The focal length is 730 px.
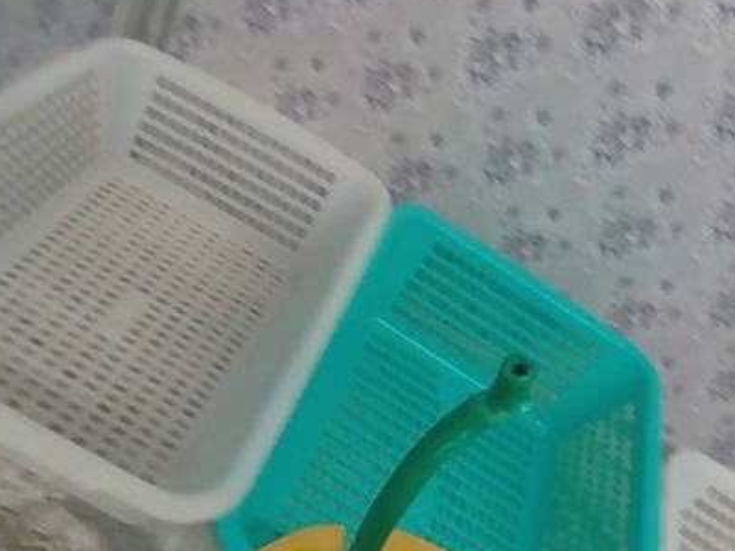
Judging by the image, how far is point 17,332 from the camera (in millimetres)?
468

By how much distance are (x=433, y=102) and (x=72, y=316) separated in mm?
321

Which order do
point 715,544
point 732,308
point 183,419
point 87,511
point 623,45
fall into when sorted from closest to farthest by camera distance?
point 87,511
point 183,419
point 623,45
point 715,544
point 732,308

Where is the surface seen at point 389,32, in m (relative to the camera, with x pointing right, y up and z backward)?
(0.017, 0.188, -0.567)

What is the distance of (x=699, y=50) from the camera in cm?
51.3

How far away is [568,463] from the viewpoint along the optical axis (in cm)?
59.1

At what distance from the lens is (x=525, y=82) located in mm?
559

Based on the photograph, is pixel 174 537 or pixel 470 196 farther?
pixel 470 196

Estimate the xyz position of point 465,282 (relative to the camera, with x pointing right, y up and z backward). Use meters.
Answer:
(0.081, -0.006, -0.610)

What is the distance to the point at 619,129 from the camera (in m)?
0.560

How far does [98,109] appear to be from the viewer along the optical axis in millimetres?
574

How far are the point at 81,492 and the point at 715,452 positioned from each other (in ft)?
1.941

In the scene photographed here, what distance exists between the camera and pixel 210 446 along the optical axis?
430 millimetres

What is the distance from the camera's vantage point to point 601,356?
60.8cm

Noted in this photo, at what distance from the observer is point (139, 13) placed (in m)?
0.584

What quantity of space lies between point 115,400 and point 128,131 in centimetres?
24.7

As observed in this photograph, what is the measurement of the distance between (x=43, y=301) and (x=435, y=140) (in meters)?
0.330

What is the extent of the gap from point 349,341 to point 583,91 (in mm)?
266

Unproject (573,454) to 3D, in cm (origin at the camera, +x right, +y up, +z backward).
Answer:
(16.9, -14.7, -59.5)

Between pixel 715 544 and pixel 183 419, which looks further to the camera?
pixel 715 544

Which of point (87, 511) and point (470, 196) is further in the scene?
point (470, 196)

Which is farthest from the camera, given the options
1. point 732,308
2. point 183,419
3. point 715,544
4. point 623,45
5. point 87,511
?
point 732,308
